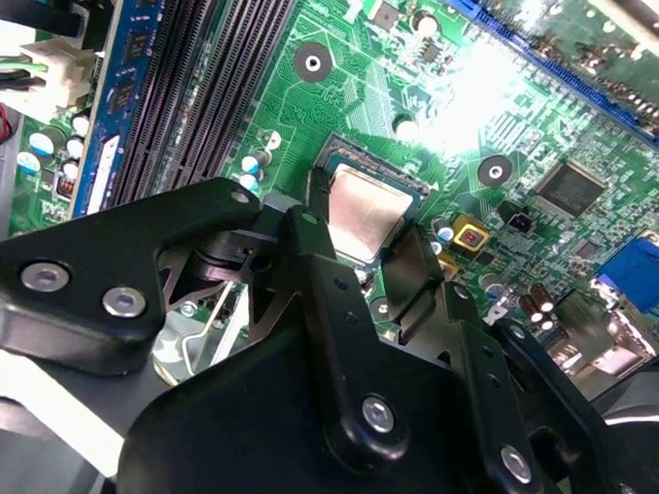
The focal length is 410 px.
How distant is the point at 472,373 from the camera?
0.09 metres

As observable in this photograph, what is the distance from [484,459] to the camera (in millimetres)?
67

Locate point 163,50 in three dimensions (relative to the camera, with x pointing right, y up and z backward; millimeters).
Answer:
(-50, 59, -123)

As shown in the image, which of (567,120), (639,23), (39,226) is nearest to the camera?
(639,23)

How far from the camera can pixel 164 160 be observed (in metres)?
0.14

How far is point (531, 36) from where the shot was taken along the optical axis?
0.10 meters

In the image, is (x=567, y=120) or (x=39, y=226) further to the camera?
(x=39, y=226)

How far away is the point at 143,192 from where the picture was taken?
0.15 metres

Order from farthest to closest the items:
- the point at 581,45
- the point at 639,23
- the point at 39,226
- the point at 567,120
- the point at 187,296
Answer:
1. the point at 39,226
2. the point at 567,120
3. the point at 187,296
4. the point at 581,45
5. the point at 639,23

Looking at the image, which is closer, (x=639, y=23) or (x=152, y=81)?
(x=639, y=23)

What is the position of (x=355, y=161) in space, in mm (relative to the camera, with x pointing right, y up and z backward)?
(10, 30, -144)

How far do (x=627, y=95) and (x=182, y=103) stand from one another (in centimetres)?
12.7

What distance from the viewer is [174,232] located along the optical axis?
86mm

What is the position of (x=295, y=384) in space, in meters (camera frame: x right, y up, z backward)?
(-0.006, -0.024, -0.069)

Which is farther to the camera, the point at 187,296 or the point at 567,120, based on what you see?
the point at 567,120

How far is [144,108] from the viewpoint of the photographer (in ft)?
0.43

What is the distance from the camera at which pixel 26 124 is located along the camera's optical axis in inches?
5.57

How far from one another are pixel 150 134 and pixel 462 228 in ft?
0.38

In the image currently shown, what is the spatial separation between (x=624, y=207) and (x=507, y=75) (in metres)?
0.07

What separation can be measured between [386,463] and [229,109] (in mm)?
117

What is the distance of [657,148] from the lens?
0.454 ft

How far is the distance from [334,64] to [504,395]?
0.11 metres

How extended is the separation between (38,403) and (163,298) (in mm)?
24
